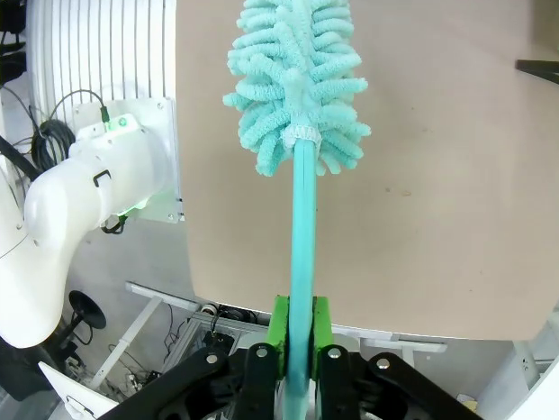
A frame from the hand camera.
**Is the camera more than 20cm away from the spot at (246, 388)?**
Nope.

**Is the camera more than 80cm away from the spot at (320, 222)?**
Nope.

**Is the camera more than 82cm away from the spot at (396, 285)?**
Nope.

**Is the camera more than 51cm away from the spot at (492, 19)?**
Nope.

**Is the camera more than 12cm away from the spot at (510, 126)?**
Yep.

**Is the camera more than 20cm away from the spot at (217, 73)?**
Yep.

